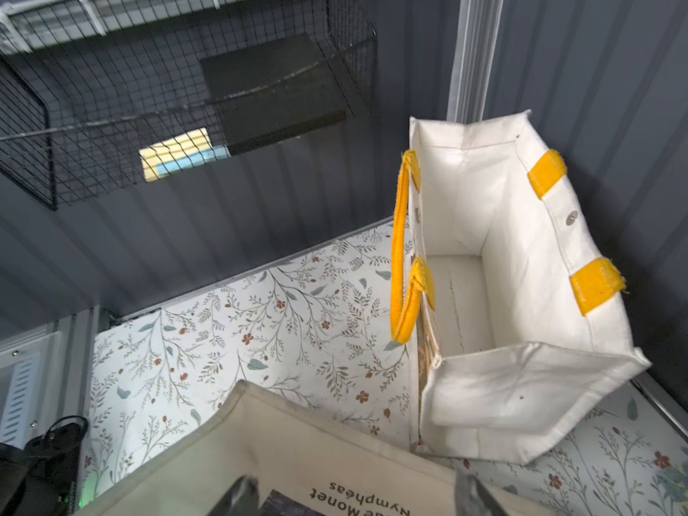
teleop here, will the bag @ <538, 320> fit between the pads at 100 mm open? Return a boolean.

false

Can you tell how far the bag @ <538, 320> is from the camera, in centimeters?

34.8 cm

